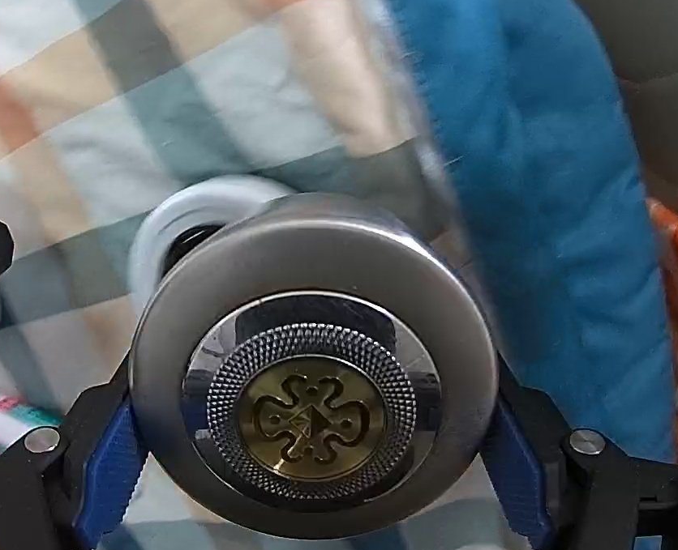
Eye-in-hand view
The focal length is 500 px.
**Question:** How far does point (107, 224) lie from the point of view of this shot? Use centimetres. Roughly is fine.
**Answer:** Its depth is about 17 cm.

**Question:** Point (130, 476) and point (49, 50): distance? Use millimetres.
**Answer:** The distance is about 143 mm.

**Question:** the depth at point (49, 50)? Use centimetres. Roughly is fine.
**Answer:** Looks like 14 cm.

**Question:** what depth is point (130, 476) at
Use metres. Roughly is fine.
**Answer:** Approximately 0.09 m.

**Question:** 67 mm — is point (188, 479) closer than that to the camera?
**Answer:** Nope

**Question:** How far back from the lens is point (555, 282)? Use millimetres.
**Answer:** Looks like 135 mm.

